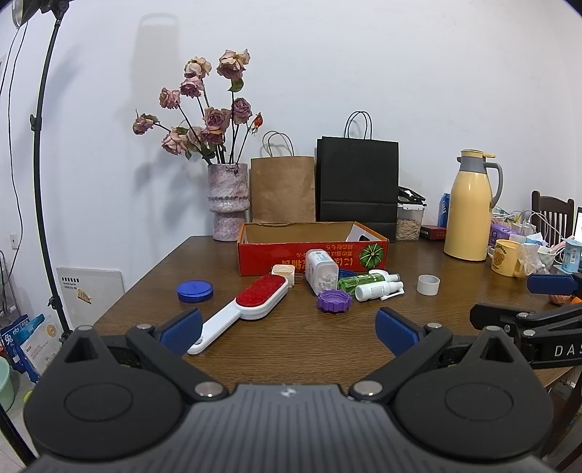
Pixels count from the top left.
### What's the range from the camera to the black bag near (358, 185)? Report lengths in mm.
About 804 mm

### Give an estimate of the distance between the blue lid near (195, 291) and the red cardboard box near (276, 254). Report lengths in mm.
About 183 mm

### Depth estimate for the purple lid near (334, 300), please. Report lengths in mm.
About 416 mm

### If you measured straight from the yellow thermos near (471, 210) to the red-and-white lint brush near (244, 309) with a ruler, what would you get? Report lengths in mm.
About 637 mm

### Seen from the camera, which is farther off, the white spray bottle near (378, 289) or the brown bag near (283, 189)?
The brown bag

